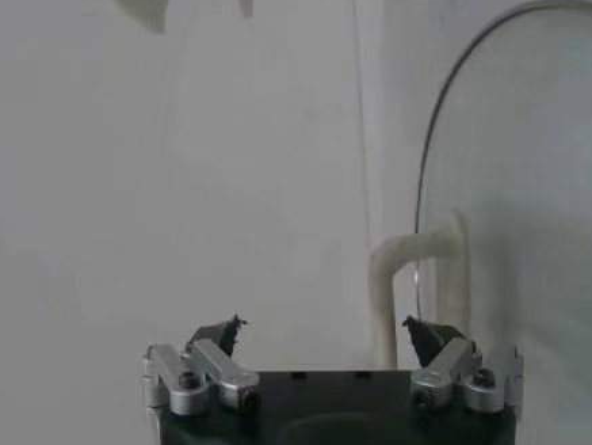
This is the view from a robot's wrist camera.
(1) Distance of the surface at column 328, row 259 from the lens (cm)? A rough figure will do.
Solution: I'd estimate 57 cm.
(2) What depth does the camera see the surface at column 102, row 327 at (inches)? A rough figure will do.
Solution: 21 in from the camera.
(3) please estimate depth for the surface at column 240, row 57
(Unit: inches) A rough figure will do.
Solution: Somewhere near 22 in.
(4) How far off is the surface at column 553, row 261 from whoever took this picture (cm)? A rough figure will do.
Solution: I'd estimate 19 cm.
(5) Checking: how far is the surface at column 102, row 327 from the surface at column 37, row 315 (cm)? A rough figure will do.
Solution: Estimated: 8 cm.
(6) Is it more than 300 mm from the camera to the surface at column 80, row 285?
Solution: yes
